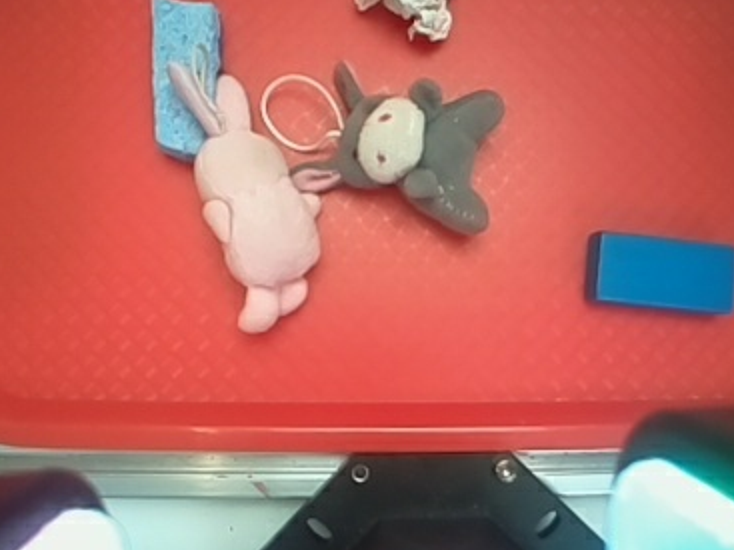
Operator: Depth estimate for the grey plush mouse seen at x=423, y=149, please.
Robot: ~254 mm
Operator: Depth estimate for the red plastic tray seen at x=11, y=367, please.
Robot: ~281 mm
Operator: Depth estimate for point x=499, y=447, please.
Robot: ~269 mm
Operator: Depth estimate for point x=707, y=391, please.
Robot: ~282 mm
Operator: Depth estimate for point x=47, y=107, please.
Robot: ~289 mm
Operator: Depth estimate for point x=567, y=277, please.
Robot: ~285 mm
